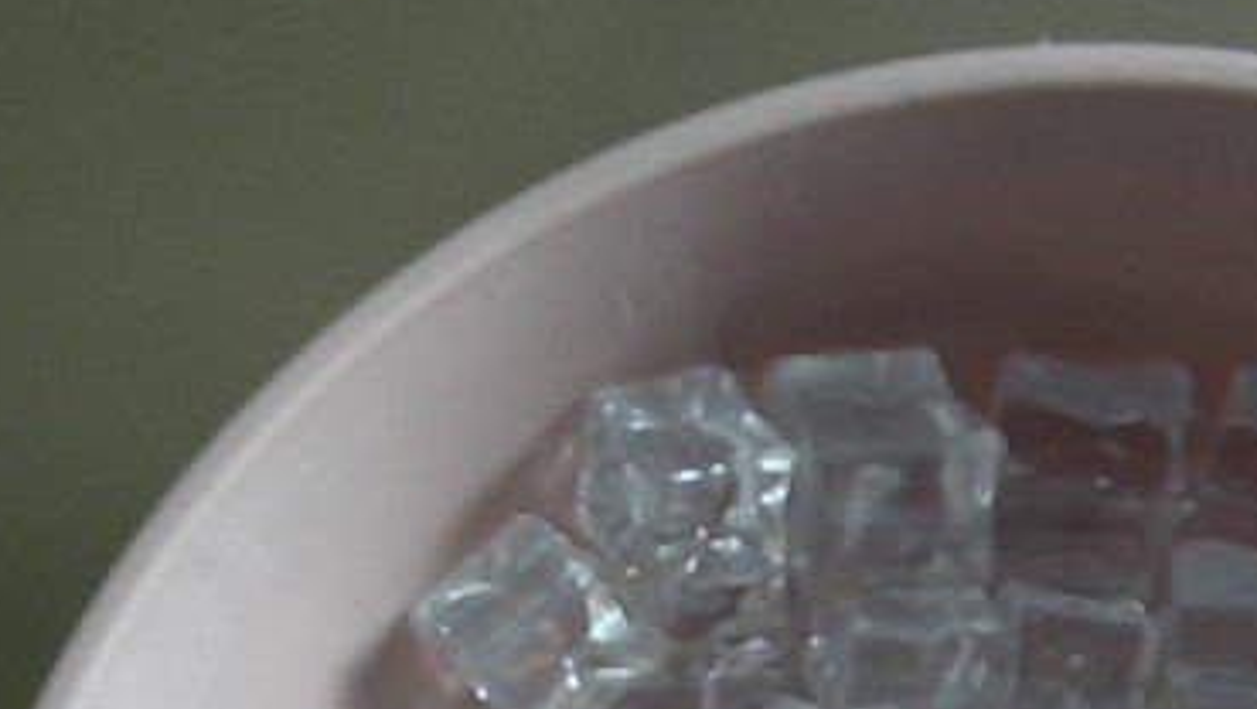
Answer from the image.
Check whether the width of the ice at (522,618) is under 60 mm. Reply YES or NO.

YES

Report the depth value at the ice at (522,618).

0.179 m

